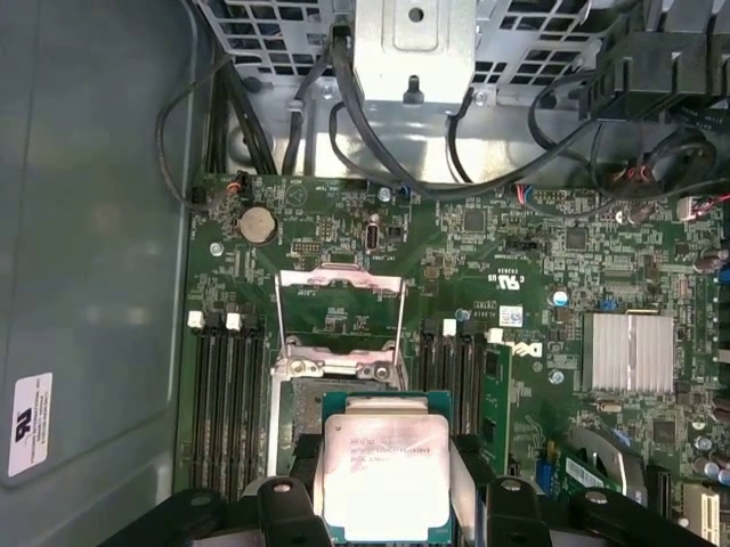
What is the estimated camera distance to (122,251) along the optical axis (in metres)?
0.196

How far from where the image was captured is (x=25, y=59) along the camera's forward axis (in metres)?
0.132

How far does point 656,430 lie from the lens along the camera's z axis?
0.811 feet

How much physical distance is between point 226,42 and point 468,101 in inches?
5.45

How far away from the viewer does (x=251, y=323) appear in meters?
0.238

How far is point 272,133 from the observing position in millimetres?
279

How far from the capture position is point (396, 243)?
10.12 inches

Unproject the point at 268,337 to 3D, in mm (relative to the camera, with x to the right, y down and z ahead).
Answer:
(-53, 33, 255)

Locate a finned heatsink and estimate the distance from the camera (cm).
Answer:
(629, 354), 24.1 cm

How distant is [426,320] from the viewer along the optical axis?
236 mm

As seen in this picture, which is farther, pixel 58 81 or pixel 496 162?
pixel 496 162

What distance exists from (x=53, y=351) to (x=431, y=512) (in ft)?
0.462

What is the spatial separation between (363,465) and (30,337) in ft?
0.379

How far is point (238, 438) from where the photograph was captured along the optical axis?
25.0cm

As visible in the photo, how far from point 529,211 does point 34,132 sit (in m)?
0.230

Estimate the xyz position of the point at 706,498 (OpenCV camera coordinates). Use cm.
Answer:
(18.2, 11.6, 23.7)

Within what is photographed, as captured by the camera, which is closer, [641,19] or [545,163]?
[641,19]

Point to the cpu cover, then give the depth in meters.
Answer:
(340, 309), 0.255 meters

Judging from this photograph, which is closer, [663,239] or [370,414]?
[370,414]
